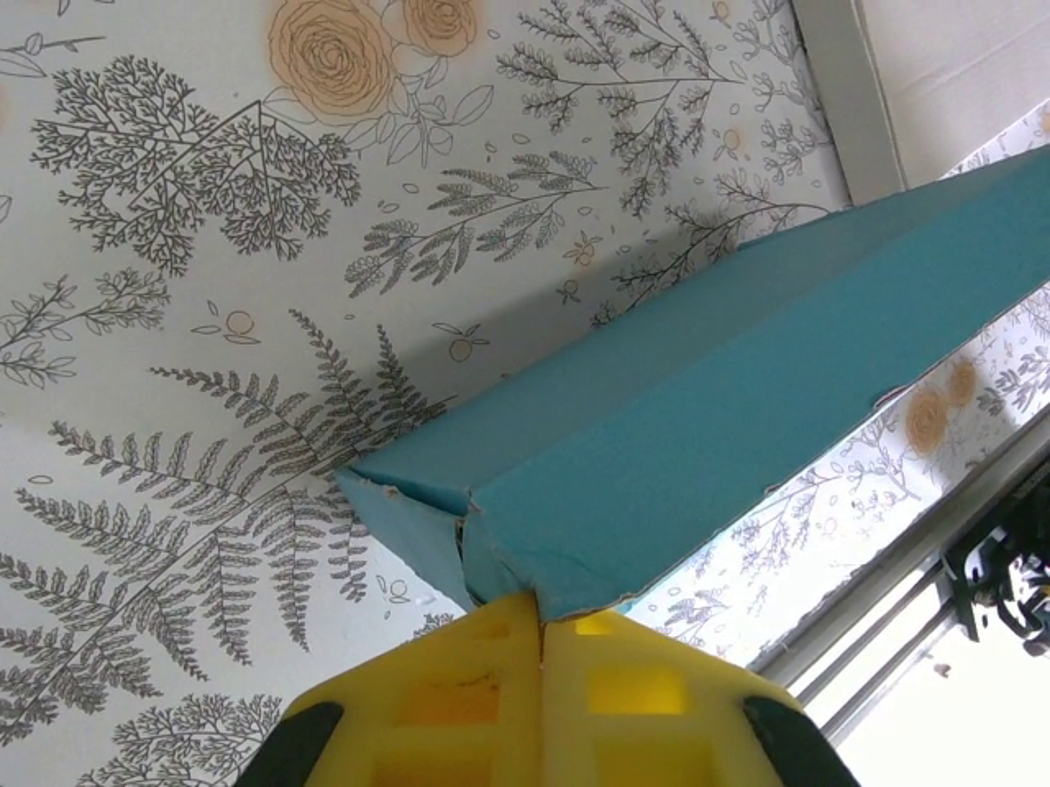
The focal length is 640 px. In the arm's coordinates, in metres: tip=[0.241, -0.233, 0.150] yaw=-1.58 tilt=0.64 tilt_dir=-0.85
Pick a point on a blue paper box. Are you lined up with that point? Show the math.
Blue paper box: pixel (566, 487)
Going straight down, the gripper lands at: (453, 564)
Gap right in the image ≈ 0.009 m
Gap up in the image ≈ 0.019 m
Image right, in the arm's axes = (cos(yaw), sin(yaw)) = (cos(-1.58), sin(-1.58)) = (-0.009, -1.000)
Image up, in the arm's axes = (-sin(yaw), cos(yaw)) = (1.000, -0.009)
Move = gap right * image right + gap up * image up = 0.009 * (-0.009, -1.000) + 0.019 * (1.000, -0.009) = (0.019, -0.009) m
Goal = tip + move = (0.241, -0.233) + (0.019, -0.009) = (0.260, -0.242) m
Distance to move = sqrt(0.019^2 + (-0.009)^2) = 0.021 m
Lined up (within 0.02 m)? 0.021 >= 0.02, so no
